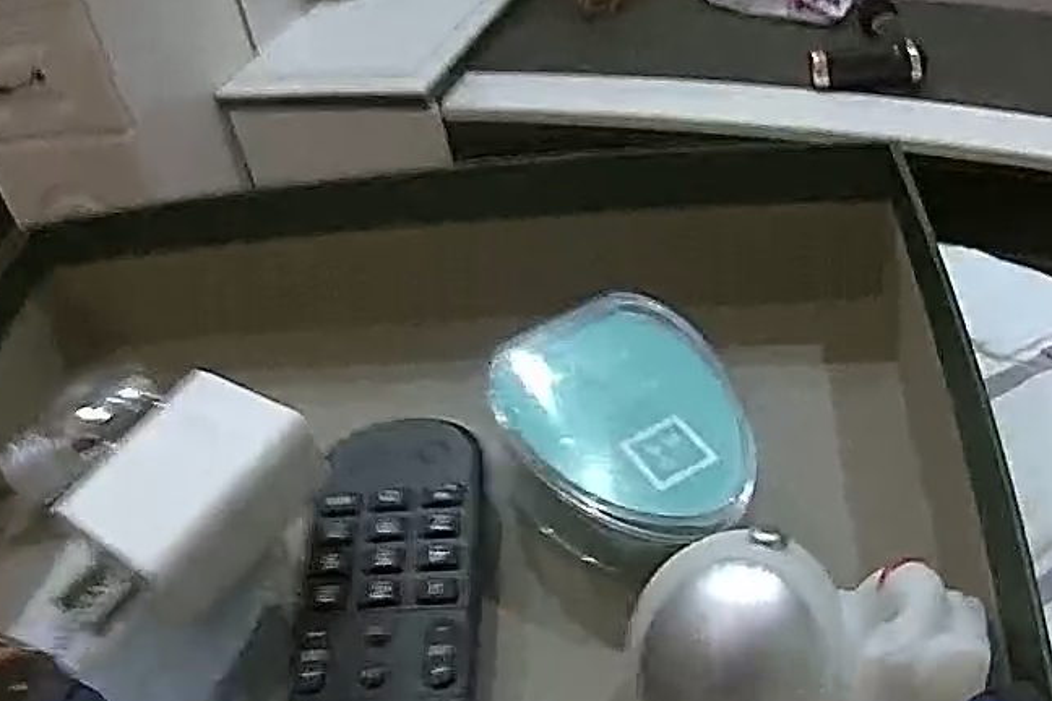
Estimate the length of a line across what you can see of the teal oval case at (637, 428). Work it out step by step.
Actual span ≈ 5.2 cm
Endpoints: (528, 478), (732, 386)
Span in the image = sqrt((732 - 528)^2 + (478 - 386)^2) = 224 px
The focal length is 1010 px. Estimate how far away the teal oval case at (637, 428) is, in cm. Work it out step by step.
Depth = focal length * actual span / span in the image = 1010 * 5.2 / 224 = 23.4 cm
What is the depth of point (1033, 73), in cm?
97.1
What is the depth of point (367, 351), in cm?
31.0
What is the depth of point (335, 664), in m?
0.214
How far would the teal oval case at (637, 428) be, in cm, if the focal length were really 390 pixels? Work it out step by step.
Depth = focal length * actual span / span in the image = 390 * 5.2 / 224 = 9.1 cm
